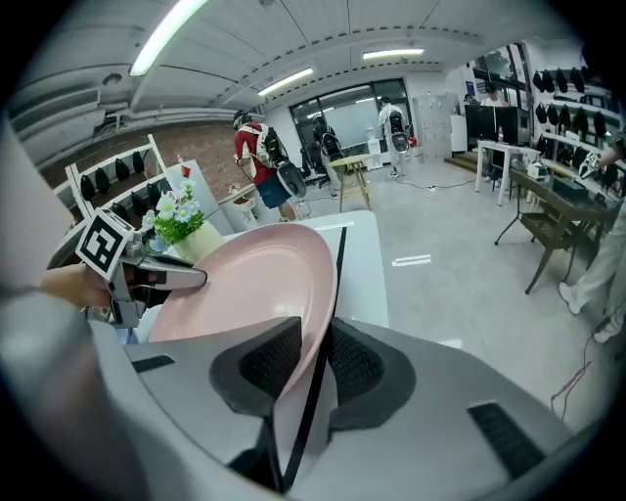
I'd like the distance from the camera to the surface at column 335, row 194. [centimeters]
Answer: 285.5
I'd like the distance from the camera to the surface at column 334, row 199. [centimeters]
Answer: 268.5
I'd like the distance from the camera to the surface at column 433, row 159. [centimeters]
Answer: 307.8
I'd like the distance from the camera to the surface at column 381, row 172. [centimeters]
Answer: 325.9
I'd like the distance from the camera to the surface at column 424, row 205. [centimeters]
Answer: 163.0
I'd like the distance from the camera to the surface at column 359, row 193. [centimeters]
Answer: 193.4
